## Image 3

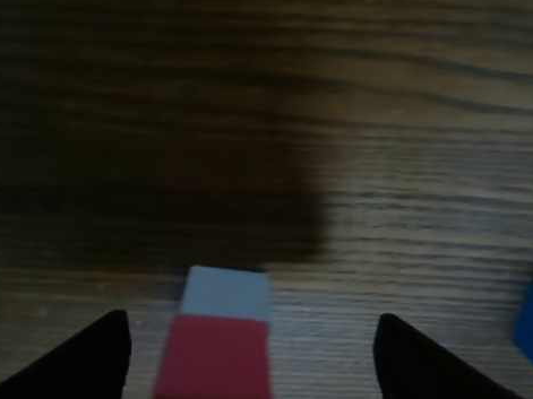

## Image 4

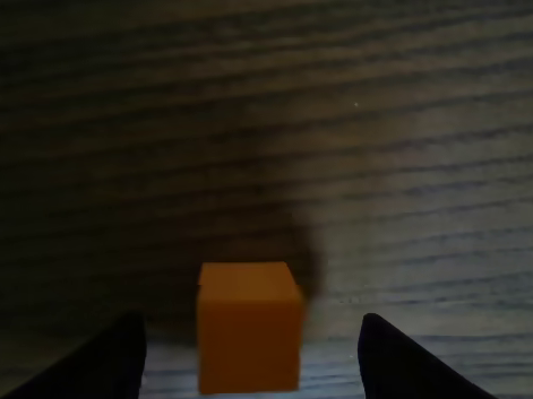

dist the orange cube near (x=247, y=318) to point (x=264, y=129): 53 mm.
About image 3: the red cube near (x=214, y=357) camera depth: 85 mm.
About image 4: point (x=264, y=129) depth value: 107 mm.
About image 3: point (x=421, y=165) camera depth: 118 mm.
